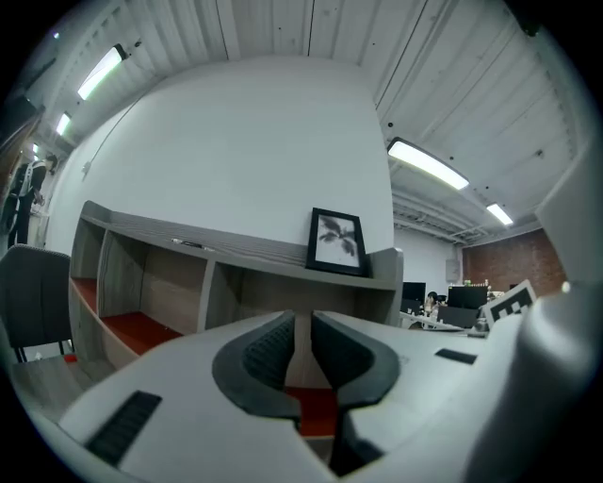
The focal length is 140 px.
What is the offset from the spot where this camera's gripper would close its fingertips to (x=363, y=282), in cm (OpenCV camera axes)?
(7.2, -0.1, 5.9)

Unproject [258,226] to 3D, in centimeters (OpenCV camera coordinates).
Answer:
(-9.1, -3.2, 30.7)

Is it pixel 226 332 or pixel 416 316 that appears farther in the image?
pixel 416 316

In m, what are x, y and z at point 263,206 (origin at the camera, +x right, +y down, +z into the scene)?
(-0.085, -0.081, 0.318)

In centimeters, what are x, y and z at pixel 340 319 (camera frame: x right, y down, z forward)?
(2.9, 5.5, 9.2)

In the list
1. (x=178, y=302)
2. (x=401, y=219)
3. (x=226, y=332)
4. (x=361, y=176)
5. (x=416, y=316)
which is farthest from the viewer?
(x=401, y=219)

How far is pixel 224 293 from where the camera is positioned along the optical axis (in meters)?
0.20

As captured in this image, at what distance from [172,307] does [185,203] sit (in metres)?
0.27

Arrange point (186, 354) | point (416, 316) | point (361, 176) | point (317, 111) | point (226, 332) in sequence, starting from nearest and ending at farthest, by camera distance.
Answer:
point (186, 354), point (226, 332), point (361, 176), point (317, 111), point (416, 316)

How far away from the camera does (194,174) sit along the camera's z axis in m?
0.33

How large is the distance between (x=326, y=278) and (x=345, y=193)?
254mm

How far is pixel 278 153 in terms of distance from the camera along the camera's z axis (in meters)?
0.35

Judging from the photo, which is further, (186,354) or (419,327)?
(419,327)

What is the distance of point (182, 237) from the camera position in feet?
0.92

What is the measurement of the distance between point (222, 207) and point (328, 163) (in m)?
0.30

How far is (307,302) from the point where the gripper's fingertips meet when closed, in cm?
19.2

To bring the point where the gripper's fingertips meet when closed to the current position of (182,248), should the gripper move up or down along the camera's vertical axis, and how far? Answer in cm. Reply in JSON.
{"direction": "up", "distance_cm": 4.3}

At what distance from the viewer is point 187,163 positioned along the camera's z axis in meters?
0.33

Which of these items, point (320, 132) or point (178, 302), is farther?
point (320, 132)

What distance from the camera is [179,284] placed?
275mm

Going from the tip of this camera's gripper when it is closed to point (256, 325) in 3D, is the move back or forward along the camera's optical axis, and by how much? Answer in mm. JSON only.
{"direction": "back", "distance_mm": 30}

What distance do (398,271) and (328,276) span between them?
0.341 feet

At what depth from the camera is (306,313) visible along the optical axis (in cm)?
28.1

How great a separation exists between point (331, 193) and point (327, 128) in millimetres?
257

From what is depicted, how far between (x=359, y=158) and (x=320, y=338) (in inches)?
17.83

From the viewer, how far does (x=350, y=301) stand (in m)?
0.29

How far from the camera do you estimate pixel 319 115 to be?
1.329 ft
